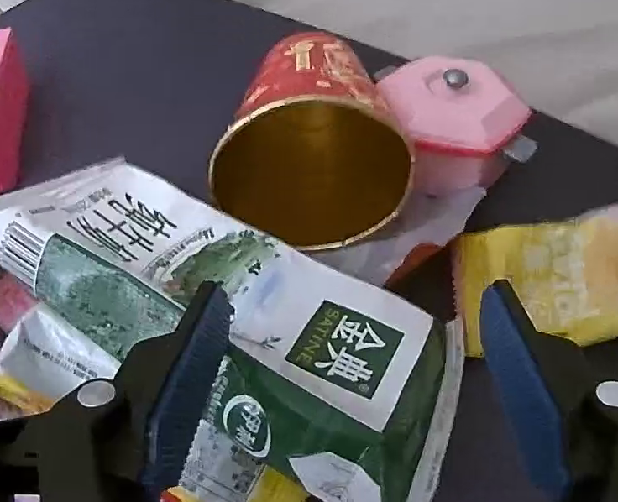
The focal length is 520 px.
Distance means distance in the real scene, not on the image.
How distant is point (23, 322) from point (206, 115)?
15.5cm

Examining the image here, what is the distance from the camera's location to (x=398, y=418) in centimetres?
12.4

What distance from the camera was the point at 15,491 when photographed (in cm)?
6.9

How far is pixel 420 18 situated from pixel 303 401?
0.342 m

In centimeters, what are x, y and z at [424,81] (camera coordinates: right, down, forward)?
(5.0, -7.3, 21.2)

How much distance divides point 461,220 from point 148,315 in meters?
0.123

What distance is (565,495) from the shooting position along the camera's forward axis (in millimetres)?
65

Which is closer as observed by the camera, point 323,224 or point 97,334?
point 97,334

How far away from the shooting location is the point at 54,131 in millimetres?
269

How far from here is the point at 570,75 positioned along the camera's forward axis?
31.4cm

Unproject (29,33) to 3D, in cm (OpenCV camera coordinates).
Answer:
(-23.3, -16.5, 35.4)

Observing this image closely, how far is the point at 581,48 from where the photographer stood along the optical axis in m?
0.331

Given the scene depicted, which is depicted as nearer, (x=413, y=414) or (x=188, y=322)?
(x=188, y=322)

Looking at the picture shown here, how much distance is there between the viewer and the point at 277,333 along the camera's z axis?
140mm

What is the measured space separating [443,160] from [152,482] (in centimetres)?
17.0

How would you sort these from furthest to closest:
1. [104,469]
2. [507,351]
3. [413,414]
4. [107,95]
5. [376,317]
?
[107,95], [376,317], [413,414], [507,351], [104,469]

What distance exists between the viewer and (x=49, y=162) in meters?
0.252
